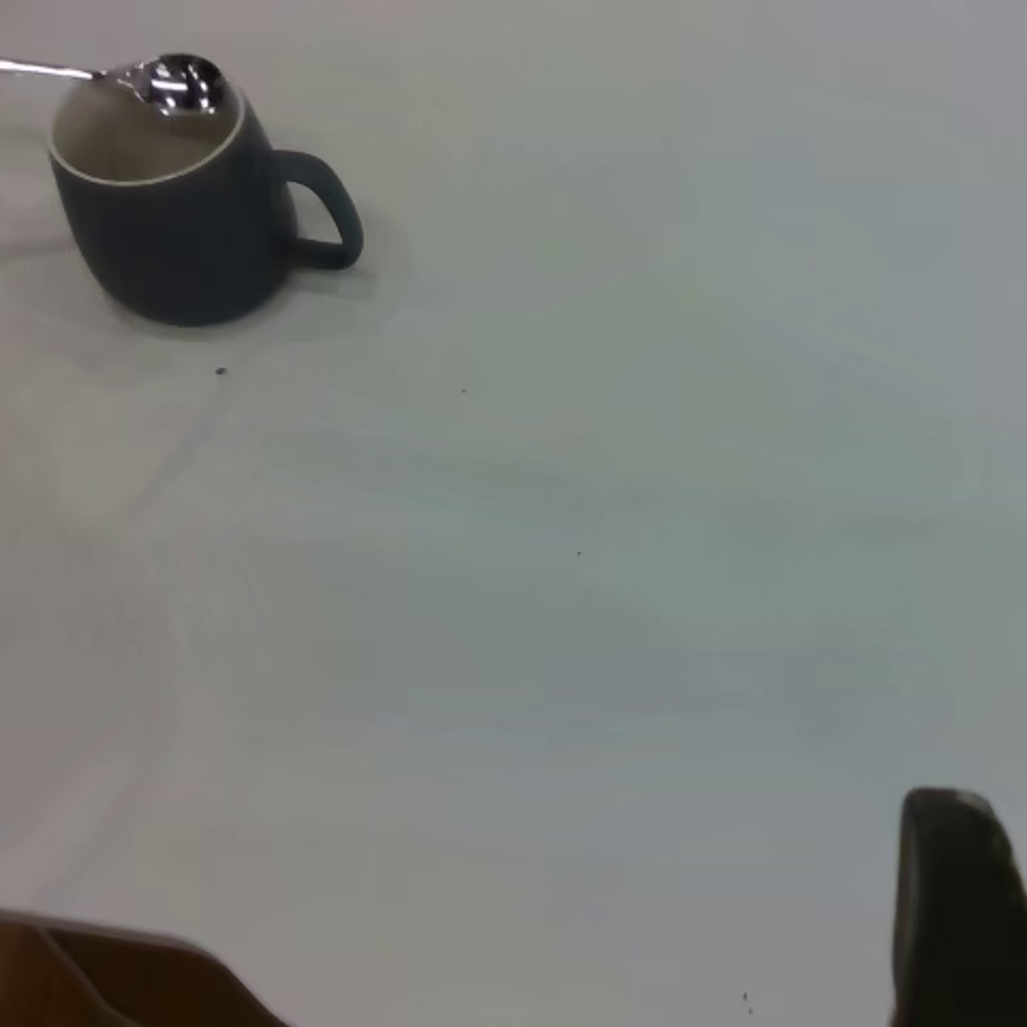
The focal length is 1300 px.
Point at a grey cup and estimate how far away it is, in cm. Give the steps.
Pixel: (176, 217)
Edge pixels: (76, 238), (273, 150)
Apparent size = √((273 − 76)² + (238 − 150)²) = 216 px
Actual size ≈ 9.0 cm
Distance = focal length × actual size ÷ apparent size = 1300 × 9.0 ÷ 216 = 54.2 cm
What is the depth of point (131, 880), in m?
0.459
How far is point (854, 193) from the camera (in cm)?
64.4
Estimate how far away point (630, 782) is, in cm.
48.1
